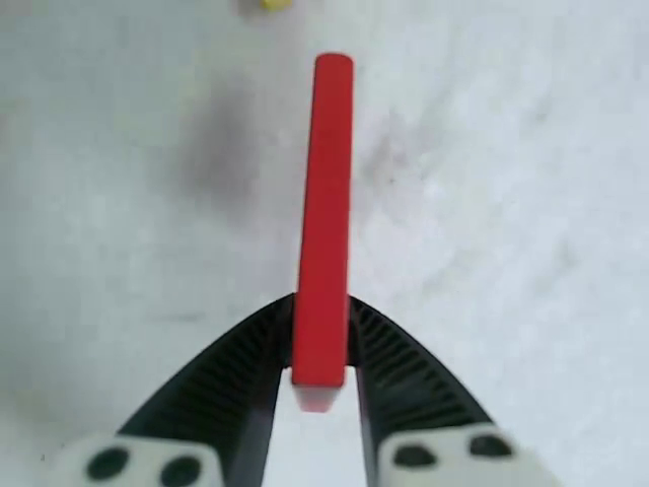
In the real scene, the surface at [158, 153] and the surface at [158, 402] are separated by 0.078 m, point to point.
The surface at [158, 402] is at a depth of 0.086 m.
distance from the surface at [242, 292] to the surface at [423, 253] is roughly 0.061 m
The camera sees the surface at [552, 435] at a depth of 0.172 m.
